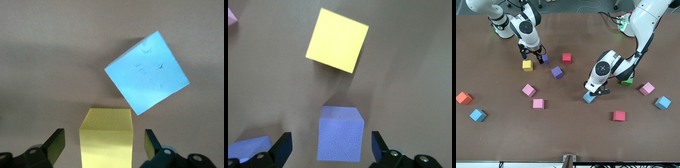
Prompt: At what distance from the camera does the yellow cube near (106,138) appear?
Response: 14.9 cm.

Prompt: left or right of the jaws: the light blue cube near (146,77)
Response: Right.

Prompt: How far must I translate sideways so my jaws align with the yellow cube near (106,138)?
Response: 0.4 cm to the right.

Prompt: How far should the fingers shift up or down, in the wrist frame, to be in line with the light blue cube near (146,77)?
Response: 7.3 cm up.

